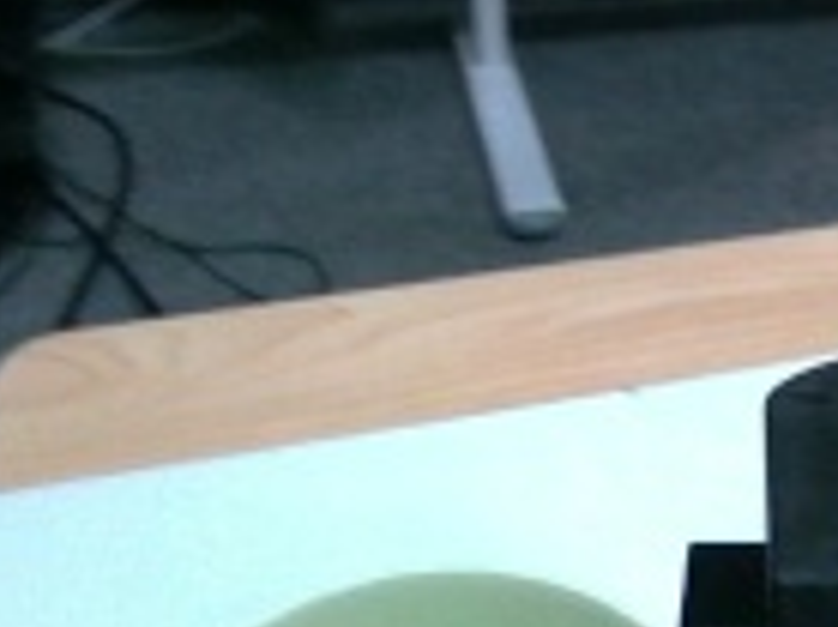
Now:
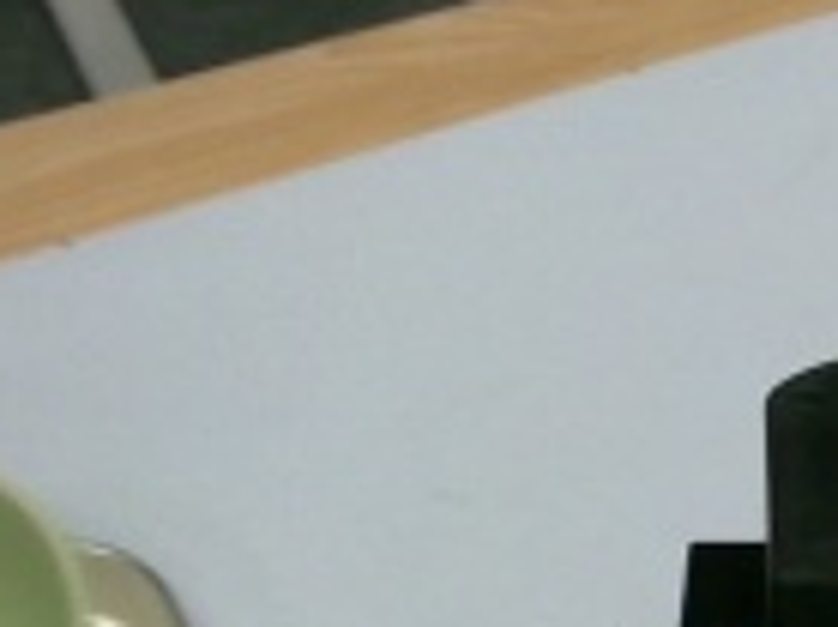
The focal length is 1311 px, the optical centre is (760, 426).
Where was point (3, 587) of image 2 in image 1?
out of view
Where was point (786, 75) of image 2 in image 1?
out of view
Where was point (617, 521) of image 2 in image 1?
out of view
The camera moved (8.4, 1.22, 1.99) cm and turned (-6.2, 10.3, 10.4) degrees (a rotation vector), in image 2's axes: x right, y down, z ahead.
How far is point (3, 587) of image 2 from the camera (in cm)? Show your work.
Same point in image 1: out of view, so can't triangulate
Depth by eye: about 26.0 cm
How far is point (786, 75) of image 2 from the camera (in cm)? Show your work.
Same point in image 1: out of view, so can't triangulate
Depth by eye: about 47.8 cm
